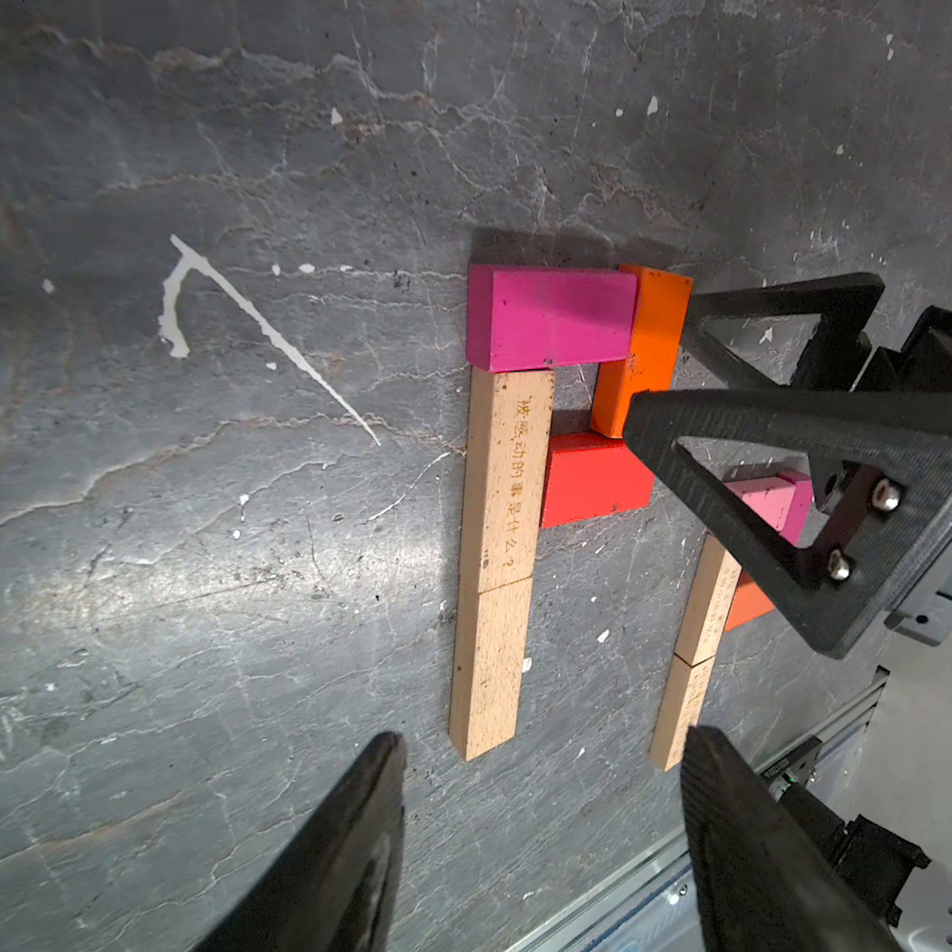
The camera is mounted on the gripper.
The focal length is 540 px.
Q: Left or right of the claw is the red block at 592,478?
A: right
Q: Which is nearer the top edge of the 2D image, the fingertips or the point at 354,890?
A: The fingertips.
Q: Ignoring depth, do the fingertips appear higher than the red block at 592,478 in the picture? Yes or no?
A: No.
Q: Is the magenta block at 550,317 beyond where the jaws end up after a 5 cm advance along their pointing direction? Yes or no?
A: Yes.
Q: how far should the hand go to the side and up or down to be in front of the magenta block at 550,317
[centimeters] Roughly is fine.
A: right: 0; up: 5
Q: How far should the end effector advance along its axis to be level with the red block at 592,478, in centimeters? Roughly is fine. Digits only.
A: 12
